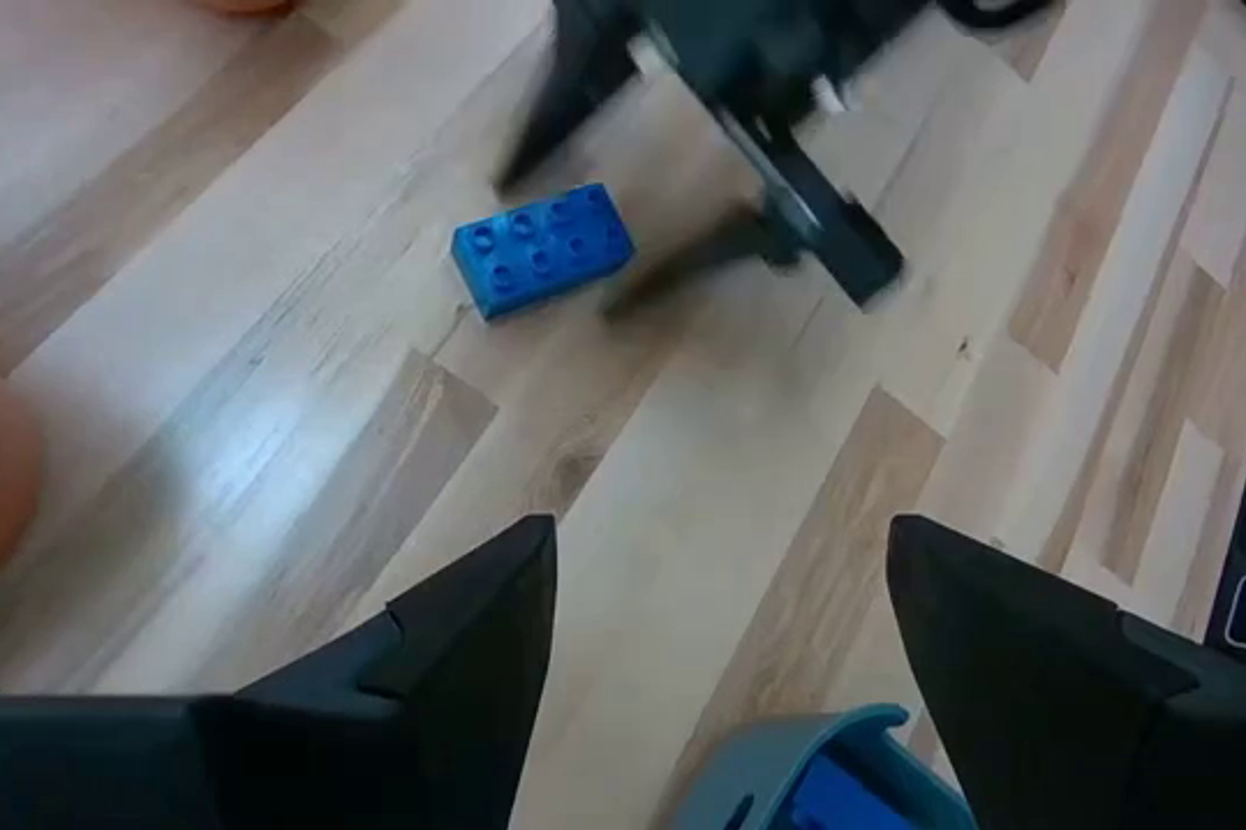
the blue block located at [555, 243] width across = 3.5 cm
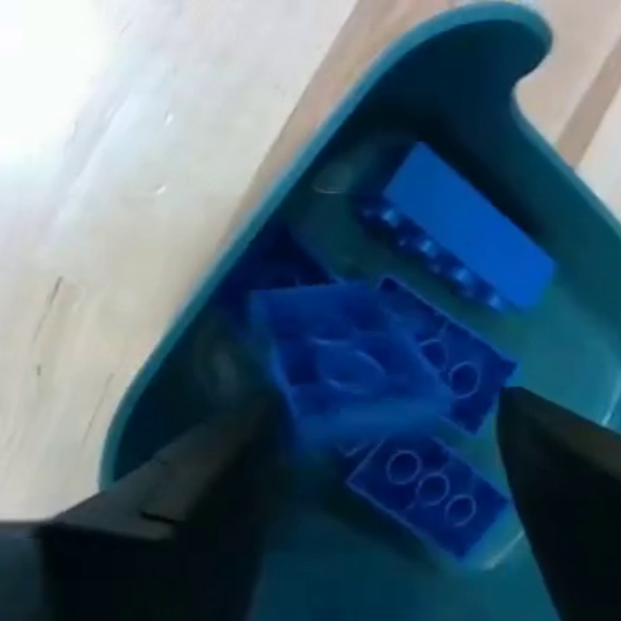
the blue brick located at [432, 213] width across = 2.7 cm
